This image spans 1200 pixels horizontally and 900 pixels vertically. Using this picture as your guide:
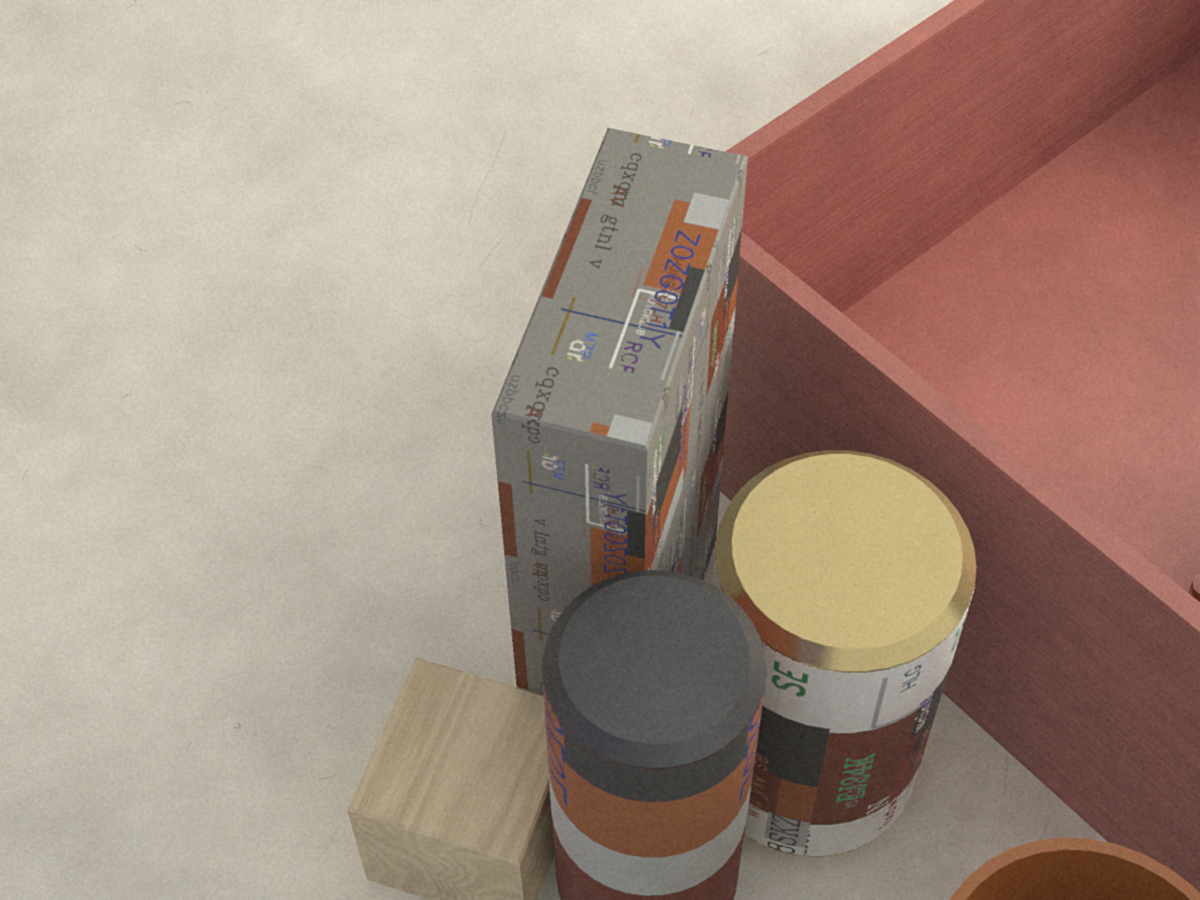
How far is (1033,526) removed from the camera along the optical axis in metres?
0.485

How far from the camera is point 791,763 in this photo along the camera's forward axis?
19.53 inches

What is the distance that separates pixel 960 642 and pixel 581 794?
154 millimetres

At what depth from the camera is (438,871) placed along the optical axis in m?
0.518

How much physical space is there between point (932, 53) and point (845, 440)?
13.6cm

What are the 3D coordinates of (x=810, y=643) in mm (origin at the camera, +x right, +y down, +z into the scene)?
(51, 47, 450)

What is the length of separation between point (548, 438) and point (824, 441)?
14.9 cm

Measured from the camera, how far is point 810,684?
0.459 metres

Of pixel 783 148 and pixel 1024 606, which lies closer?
pixel 1024 606

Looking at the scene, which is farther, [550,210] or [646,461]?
[550,210]

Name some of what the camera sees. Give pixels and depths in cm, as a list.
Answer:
- box (621, 385): 42.2 cm
- can (843, 638): 45.0 cm

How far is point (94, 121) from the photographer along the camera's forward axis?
0.726 meters

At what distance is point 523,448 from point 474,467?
20.5 cm

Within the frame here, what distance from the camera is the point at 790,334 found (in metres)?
0.527

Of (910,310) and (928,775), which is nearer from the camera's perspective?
(928,775)

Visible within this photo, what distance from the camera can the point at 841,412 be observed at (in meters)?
0.530

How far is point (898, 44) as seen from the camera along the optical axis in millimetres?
574

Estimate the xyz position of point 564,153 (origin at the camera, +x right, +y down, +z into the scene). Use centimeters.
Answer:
(-1.4, -11.5, 71.4)
